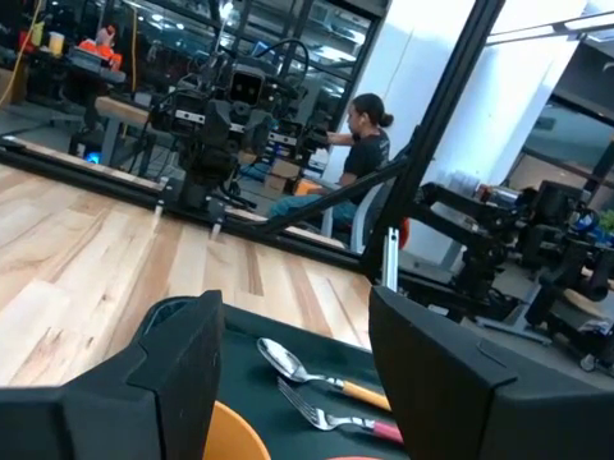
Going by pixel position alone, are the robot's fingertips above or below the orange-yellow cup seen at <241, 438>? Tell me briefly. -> In the picture, the robot's fingertips are above the orange-yellow cup seen at <241, 438>.
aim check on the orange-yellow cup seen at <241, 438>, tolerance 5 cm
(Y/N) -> N
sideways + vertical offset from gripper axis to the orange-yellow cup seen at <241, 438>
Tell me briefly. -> Go 2 cm left and 10 cm down.
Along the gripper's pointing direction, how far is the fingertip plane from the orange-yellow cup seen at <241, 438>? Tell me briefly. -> Roughly 5 cm.
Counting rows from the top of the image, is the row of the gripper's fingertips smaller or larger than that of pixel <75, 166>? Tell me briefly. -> The row number is larger for the gripper's fingertips.
